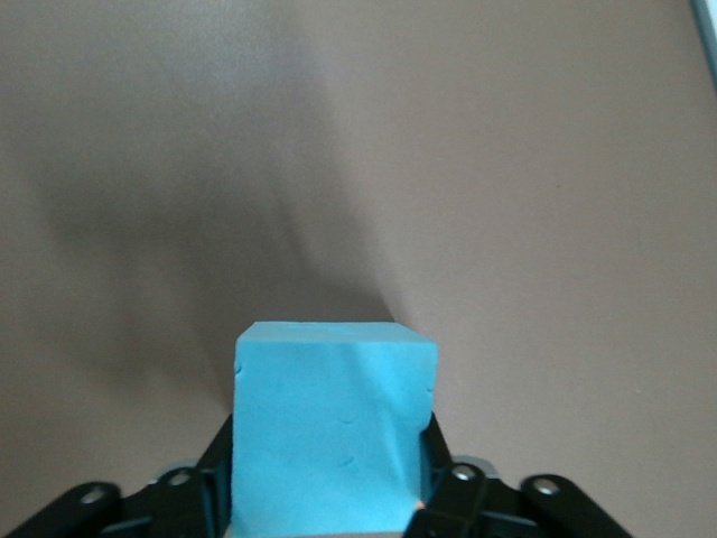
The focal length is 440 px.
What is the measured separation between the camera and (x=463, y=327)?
0.195m

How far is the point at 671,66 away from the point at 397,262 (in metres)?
0.171

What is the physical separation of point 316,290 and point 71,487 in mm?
123

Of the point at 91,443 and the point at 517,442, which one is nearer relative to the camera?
the point at 91,443

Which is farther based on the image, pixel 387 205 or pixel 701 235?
pixel 701 235

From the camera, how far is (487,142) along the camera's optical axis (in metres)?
0.197

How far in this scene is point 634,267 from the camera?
0.209m

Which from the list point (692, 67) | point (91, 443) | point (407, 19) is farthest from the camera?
point (692, 67)

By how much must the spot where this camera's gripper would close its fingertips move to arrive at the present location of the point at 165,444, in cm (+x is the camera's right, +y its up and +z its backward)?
(-6.9, -1.1, -1.1)

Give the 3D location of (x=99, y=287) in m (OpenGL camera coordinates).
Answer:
(-0.104, -0.007, -0.171)

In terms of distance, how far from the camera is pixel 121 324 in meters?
0.172

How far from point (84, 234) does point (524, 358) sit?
195mm

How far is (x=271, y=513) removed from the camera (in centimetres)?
12.4

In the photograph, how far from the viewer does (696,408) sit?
0.700ft

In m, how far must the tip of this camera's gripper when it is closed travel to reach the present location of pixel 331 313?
0.047

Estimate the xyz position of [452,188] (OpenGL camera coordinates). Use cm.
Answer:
(4.1, 3.7, -19.4)

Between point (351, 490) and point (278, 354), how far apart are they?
0.046 m

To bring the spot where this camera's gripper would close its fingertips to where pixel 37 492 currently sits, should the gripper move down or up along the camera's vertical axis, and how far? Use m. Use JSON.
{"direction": "down", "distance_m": 0.026}

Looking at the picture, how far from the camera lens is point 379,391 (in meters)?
0.130

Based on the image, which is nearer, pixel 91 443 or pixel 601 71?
pixel 91 443

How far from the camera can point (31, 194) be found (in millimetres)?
167

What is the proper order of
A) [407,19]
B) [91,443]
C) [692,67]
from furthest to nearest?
[692,67] → [407,19] → [91,443]

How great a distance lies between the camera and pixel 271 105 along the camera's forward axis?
0.182 m

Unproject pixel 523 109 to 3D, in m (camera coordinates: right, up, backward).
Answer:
(0.076, 0.075, -0.200)

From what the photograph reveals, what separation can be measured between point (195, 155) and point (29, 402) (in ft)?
0.382

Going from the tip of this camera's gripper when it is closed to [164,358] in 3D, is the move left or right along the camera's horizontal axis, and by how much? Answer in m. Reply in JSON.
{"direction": "left", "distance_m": 0.069}

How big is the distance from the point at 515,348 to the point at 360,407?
100 mm
